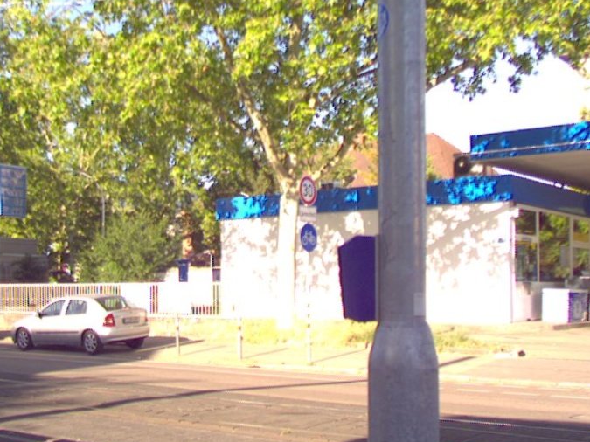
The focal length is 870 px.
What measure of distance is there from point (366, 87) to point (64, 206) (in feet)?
127

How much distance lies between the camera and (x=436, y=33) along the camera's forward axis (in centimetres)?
196

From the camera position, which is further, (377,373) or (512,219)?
(512,219)

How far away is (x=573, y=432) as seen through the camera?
330 inches

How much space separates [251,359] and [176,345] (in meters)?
4.11

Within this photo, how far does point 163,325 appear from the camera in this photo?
24952 mm

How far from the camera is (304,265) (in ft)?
89.1

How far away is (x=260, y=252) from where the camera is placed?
28.1 m

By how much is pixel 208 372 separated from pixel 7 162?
65.1ft

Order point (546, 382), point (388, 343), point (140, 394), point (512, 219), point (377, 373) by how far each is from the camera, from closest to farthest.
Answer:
point (140, 394) → point (546, 382) → point (377, 373) → point (388, 343) → point (512, 219)

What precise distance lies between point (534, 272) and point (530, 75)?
7168mm

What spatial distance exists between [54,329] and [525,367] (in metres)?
11.3

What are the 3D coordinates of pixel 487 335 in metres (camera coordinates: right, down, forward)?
(4.66, 2.79, 22.38)

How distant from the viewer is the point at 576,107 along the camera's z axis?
6496cm

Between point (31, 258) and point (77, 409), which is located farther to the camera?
point (31, 258)

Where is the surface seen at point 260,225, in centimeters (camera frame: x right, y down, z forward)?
(-117, 16, 2821)

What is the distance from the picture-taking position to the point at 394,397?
11431 mm

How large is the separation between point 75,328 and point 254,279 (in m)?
8.34

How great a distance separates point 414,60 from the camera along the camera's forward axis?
1.94 meters

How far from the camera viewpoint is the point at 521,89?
21.8 metres

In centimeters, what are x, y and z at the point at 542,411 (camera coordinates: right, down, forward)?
(271, 208, 1009)

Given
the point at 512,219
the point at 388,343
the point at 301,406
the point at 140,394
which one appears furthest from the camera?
the point at 512,219

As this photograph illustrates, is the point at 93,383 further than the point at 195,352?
No
